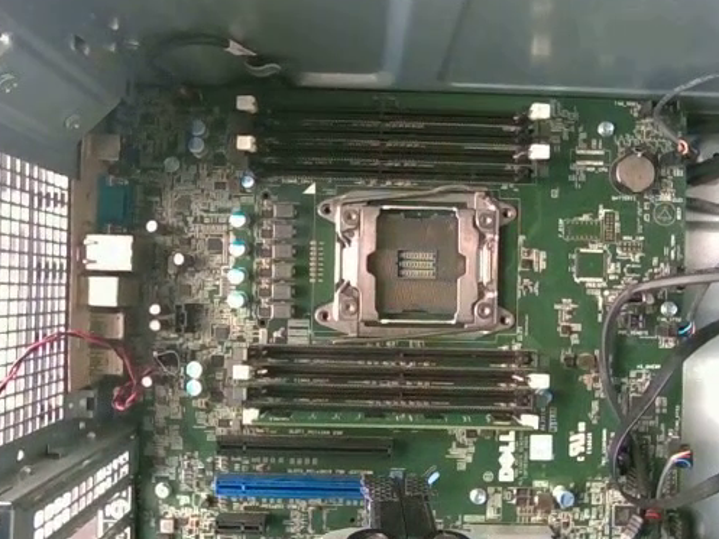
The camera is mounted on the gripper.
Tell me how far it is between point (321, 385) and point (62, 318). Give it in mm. 128 millimetres
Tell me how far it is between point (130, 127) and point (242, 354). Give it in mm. 136 millimetres
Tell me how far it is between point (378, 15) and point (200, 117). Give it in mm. 121 millimetres
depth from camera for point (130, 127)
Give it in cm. 30.7 centimetres
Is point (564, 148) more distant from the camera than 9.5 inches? yes
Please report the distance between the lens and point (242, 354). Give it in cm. 28.2 centimetres
